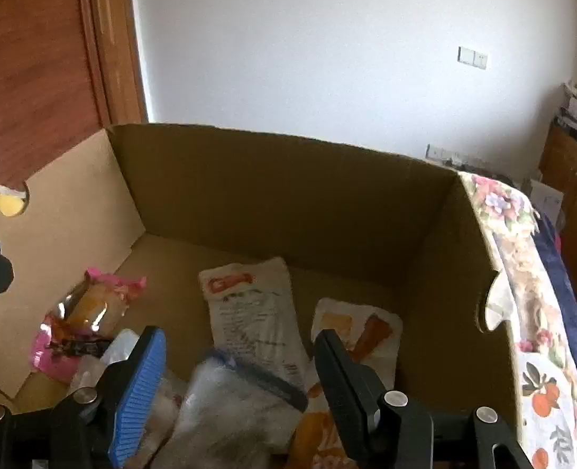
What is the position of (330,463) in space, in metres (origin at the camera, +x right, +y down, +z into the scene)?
(0.029, 0.128, 0.151)

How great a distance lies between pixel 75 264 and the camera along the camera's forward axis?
0.232 m

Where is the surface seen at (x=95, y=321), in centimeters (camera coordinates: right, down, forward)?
(-13.9, 6.4, 20.1)

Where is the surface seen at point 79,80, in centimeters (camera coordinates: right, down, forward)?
(-61.7, -48.7, 76.4)

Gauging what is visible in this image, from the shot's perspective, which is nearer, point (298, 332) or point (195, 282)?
point (298, 332)

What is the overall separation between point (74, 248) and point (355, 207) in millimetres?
232

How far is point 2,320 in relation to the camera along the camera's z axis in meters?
0.159

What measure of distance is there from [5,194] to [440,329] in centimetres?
65.1

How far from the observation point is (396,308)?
10.02 inches

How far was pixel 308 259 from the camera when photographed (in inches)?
11.33

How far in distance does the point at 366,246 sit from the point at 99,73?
3.340 ft

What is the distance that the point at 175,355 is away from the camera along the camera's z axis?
21.6cm

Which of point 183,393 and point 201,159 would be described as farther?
point 201,159

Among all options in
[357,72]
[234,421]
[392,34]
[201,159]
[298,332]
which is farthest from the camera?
[357,72]

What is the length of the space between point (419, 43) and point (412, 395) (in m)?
1.738

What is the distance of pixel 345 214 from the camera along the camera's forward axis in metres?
0.251

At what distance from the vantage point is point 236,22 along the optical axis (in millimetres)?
1513

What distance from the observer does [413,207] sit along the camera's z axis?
0.758 feet

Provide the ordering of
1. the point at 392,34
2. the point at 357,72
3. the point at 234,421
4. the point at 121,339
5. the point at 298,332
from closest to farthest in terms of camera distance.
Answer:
1. the point at 234,421
2. the point at 121,339
3. the point at 298,332
4. the point at 392,34
5. the point at 357,72

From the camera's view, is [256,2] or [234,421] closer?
[234,421]

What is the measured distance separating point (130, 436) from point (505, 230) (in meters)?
1.031

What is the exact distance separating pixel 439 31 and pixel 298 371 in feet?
5.803

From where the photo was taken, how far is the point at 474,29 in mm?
1236
